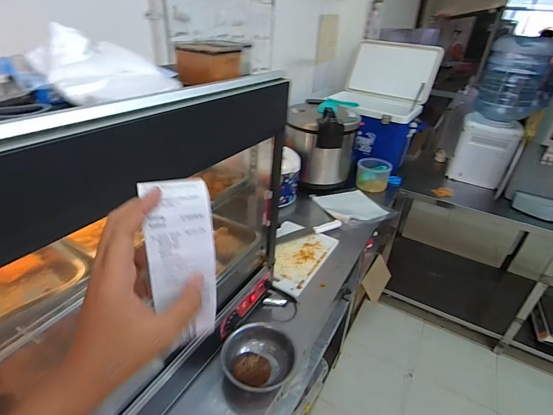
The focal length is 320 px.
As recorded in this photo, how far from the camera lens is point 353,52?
183.0 cm

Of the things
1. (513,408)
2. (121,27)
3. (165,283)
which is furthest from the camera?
(513,408)

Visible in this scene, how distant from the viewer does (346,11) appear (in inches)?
67.61

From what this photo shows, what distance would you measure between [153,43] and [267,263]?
27.33 inches

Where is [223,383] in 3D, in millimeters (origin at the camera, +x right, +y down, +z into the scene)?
(-125, 416, 761)

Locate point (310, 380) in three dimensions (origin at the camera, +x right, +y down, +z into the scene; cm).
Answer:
(12.2, 62.4, 115.6)

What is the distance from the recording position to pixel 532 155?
1.378m

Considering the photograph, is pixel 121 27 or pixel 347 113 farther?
pixel 347 113

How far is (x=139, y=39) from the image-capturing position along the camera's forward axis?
862mm

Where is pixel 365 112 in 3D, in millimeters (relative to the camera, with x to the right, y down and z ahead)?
(426, -455, 1535)

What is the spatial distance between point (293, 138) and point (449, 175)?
0.894 m

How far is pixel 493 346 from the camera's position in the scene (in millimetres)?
1570

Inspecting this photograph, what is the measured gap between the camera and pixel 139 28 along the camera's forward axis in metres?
0.854

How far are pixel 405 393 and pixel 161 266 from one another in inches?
62.56

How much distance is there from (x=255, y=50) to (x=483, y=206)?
1.336 metres

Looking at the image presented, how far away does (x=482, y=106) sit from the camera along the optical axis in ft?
5.018

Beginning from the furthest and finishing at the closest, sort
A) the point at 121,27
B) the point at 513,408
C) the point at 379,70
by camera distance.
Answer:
the point at 379,70 > the point at 513,408 > the point at 121,27

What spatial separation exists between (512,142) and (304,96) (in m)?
1.007

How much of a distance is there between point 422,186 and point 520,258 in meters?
0.650

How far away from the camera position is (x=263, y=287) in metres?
0.934

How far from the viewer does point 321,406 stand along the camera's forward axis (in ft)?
4.253

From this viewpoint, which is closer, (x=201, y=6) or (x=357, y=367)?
(x=201, y=6)

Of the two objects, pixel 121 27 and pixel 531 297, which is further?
pixel 531 297
